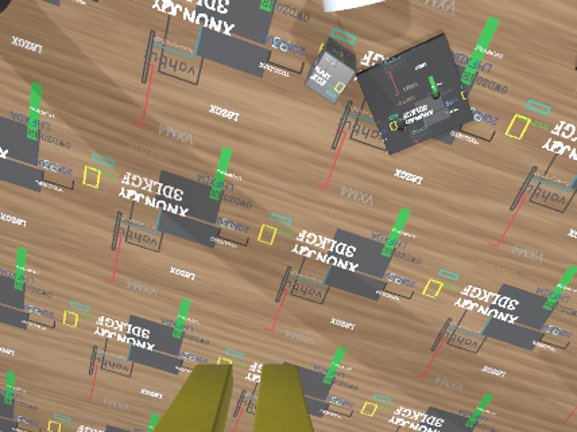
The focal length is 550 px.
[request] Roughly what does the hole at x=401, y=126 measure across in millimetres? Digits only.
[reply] 8
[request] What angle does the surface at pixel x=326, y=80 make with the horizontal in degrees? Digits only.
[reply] 0
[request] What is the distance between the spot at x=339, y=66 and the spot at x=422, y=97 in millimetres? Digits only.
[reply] 93
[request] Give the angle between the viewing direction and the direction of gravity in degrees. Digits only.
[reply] 25
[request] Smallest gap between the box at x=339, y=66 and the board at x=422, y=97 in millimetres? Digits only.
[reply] 8
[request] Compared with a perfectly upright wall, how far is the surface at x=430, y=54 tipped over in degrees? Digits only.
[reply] 90
